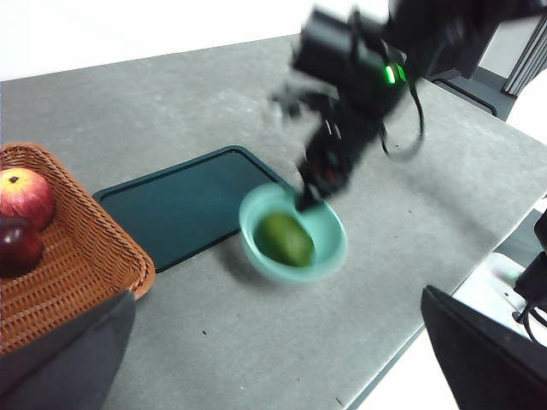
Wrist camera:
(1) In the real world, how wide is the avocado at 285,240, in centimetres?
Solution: 7.6 centimetres
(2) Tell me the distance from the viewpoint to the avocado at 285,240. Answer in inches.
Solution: Somewhere near 18.0 inches.
